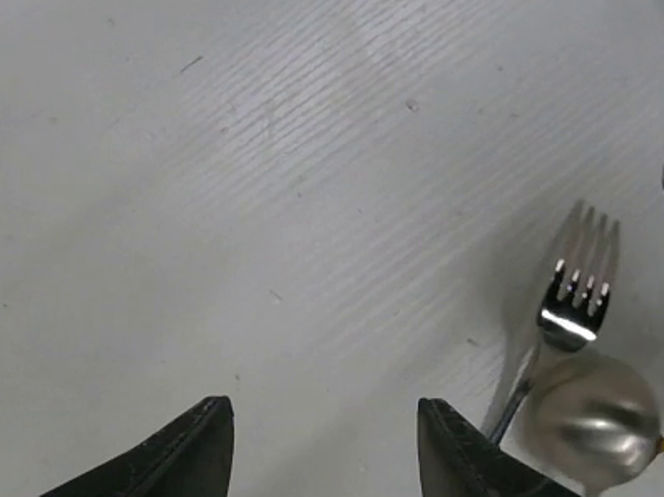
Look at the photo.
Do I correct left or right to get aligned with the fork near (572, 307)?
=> right
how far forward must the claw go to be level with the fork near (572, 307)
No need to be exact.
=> 9cm
